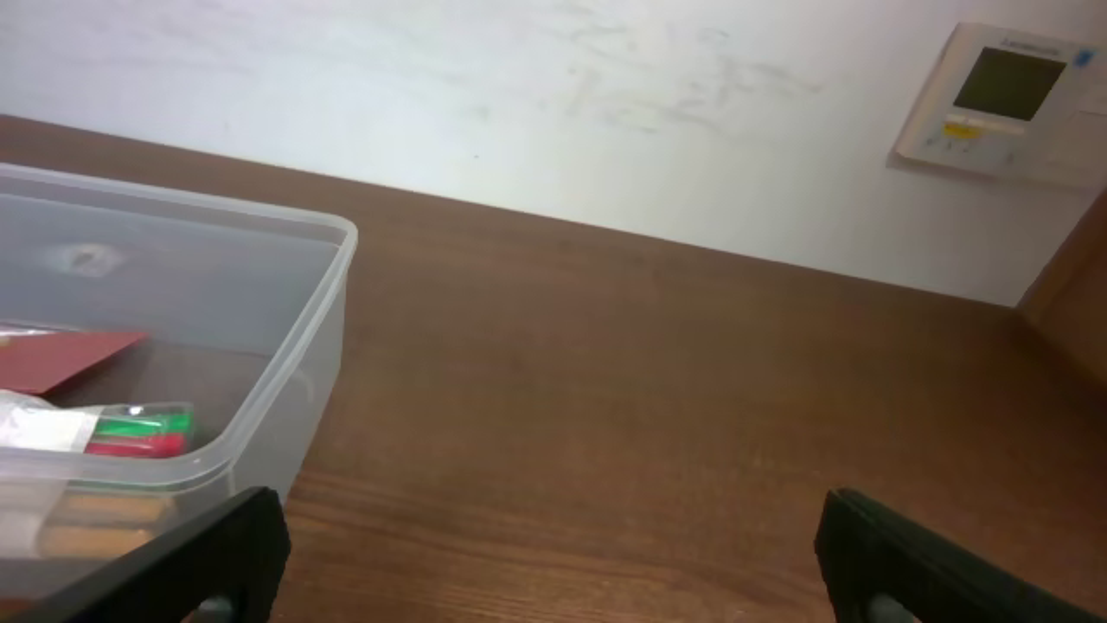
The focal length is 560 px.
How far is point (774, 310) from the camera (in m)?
0.54
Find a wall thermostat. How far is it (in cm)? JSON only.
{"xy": [1009, 115], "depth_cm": 52.6}
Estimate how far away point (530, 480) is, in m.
0.32
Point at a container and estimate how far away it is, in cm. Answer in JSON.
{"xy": [210, 270], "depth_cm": 32.5}
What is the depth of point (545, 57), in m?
0.56
